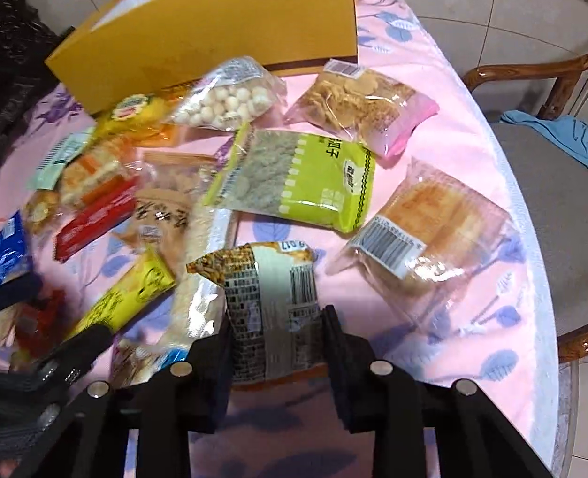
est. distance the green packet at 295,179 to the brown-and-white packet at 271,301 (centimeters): 9
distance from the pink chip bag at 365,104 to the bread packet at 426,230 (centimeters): 11
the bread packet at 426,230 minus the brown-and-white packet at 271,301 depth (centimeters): 3
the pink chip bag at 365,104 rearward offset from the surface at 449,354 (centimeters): 5
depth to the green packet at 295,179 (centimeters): 18
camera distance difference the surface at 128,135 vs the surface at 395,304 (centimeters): 8
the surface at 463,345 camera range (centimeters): 14
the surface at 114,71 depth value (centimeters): 22
